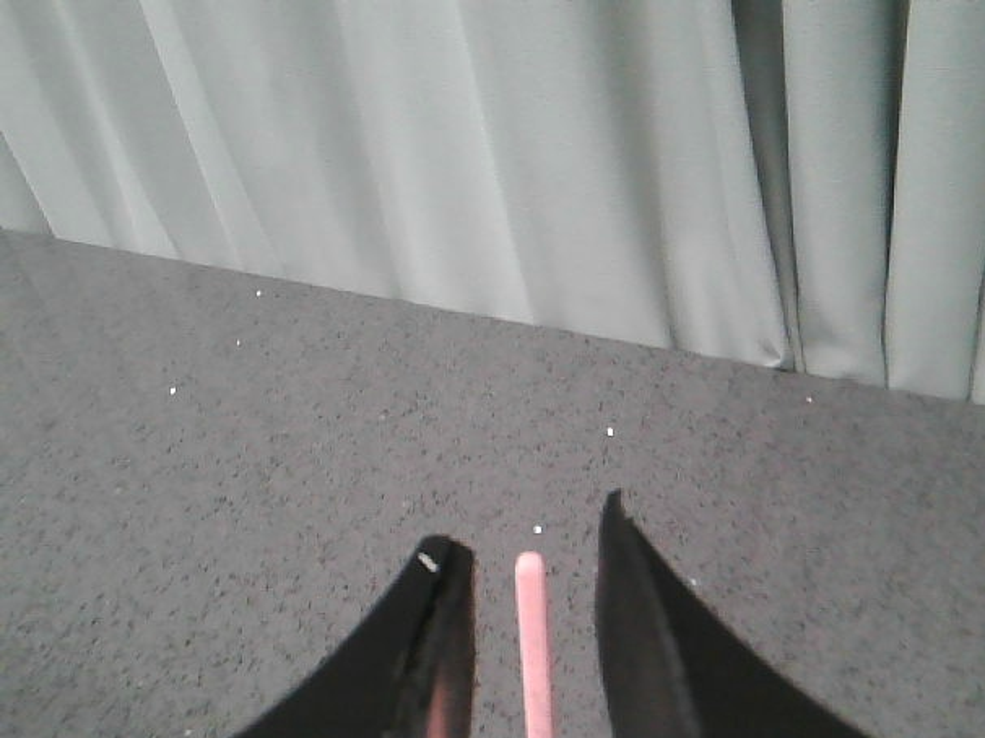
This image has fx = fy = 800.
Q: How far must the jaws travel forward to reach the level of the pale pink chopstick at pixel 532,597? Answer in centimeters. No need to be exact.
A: Close to 7 cm.
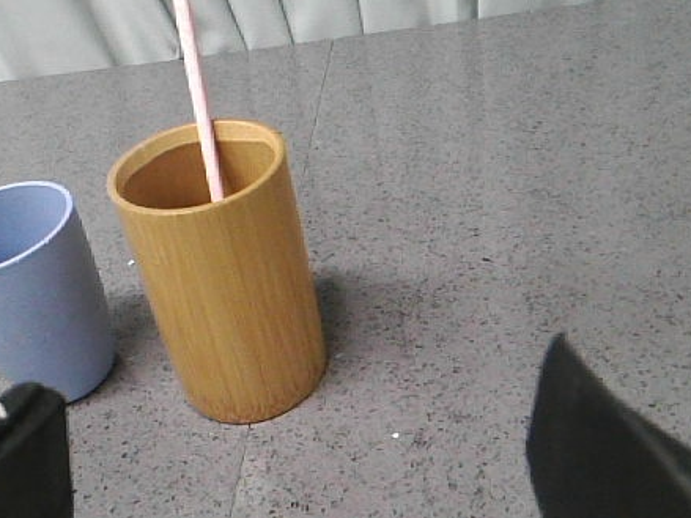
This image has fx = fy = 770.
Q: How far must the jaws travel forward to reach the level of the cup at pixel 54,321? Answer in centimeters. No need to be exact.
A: Close to 24 cm.
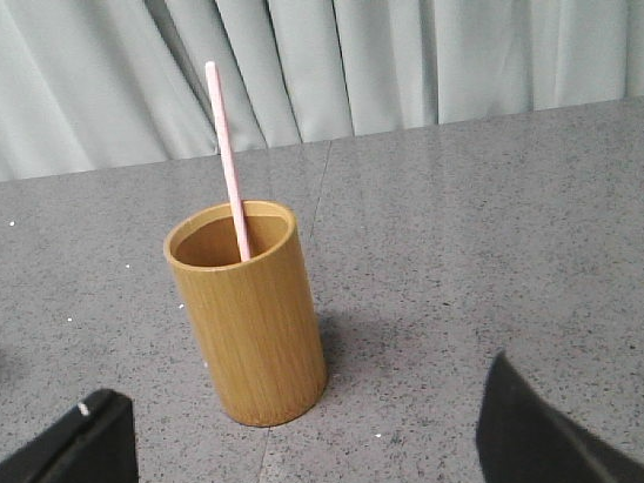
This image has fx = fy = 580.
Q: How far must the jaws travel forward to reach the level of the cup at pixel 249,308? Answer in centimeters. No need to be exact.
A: Close to 20 cm.
